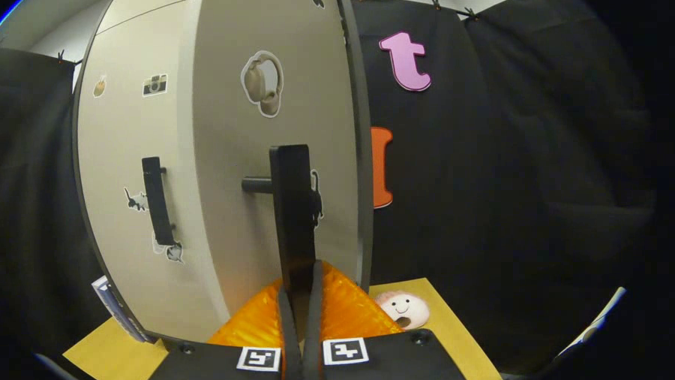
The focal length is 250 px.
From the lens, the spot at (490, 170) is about 33.1 in away.
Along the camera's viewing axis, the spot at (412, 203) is 32.7 in out.
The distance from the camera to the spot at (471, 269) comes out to 35.3 in.
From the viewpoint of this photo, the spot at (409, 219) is 33.0 in away.
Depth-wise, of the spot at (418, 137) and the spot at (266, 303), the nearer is the spot at (266, 303).
